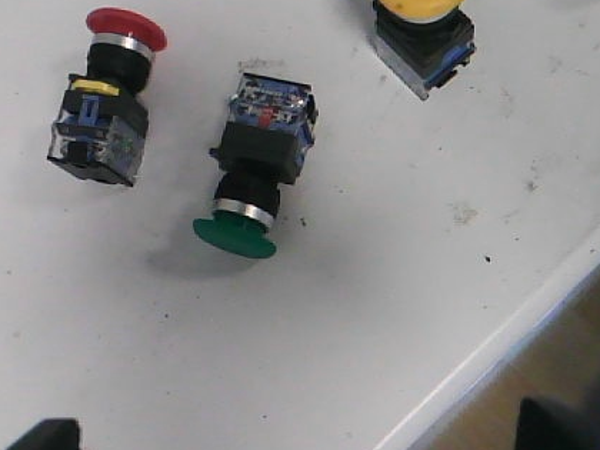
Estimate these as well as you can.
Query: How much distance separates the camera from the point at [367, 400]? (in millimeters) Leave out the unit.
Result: 277
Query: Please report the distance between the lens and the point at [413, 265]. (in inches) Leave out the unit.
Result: 11.2
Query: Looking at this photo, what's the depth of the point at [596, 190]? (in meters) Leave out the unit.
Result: 0.278
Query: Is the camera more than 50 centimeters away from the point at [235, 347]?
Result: no
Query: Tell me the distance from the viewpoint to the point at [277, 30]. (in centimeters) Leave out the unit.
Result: 31.5
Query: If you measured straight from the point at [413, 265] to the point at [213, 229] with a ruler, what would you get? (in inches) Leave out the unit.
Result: 3.2
